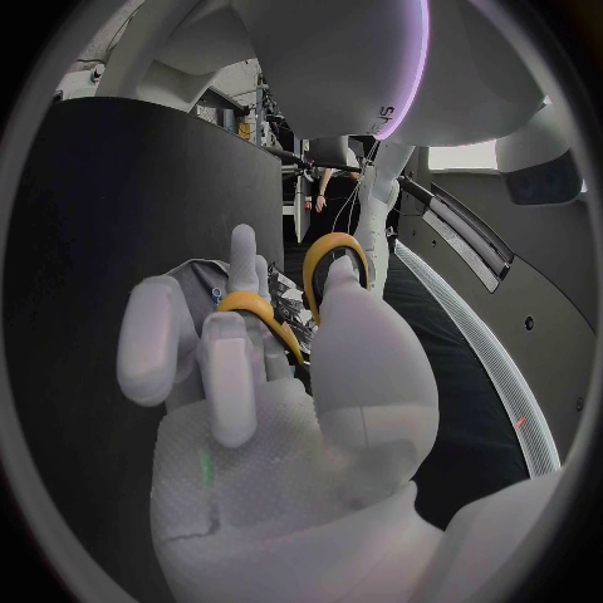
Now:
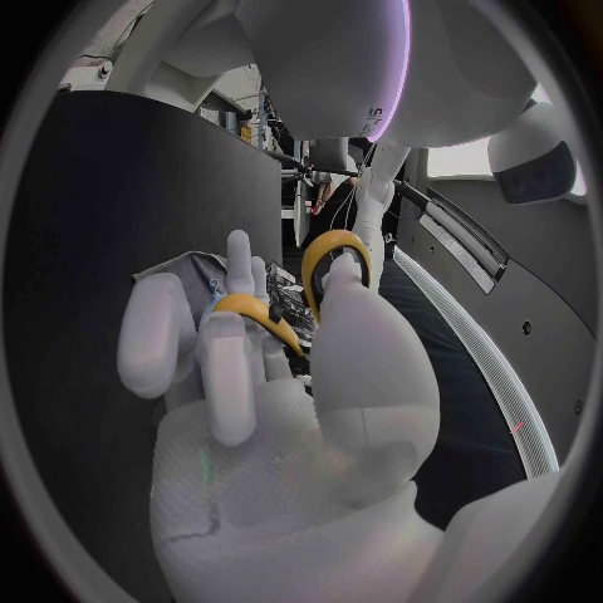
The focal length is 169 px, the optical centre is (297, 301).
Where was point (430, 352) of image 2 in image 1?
[431, 347]
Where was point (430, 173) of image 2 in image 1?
[431, 166]
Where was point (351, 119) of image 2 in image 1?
[359, 119]
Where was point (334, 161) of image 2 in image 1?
[334, 155]
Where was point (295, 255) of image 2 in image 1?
[297, 251]
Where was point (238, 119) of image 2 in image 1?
[235, 116]
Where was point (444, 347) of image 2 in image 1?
[446, 342]
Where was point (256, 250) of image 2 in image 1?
[259, 249]
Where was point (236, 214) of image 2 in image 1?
[237, 216]
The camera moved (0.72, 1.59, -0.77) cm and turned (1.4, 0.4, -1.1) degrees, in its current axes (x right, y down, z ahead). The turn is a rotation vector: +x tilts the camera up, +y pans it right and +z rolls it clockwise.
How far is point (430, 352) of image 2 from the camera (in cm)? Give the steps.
In image 1: (431, 347)
Lens distortion: too large to triangulate
Depth ≈ 112.8 cm
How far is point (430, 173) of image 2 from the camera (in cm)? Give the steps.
In image 1: (431, 166)
Lens distortion: too large to triangulate
Depth ≈ 155.6 cm
